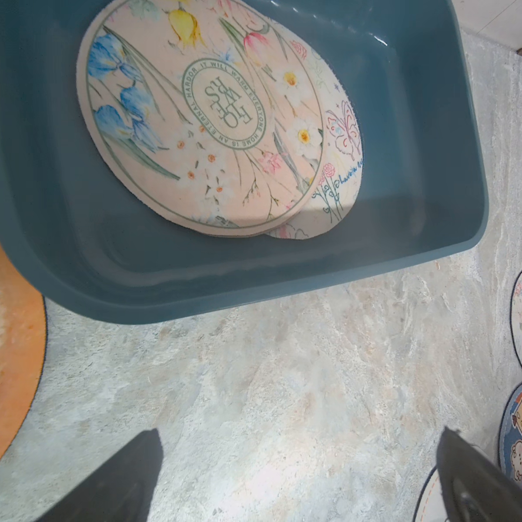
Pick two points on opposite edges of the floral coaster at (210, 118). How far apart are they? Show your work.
Physical size ≈ 17.5 cm
Opposite edges: (84, 118), (325, 118)
Apparent size = 325 - 84 = 241 px
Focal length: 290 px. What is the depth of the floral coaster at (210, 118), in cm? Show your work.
Depth = focal length * physical size / apparent size = 290 * 17.5 / 241 = 21.1 cm
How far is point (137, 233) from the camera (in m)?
0.189
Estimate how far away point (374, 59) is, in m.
0.309
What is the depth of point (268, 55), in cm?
23.3
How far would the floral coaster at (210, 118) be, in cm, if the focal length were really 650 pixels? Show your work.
Depth = focal length * physical size / apparent size = 650 * 17.5 / 241 = 47.2 cm
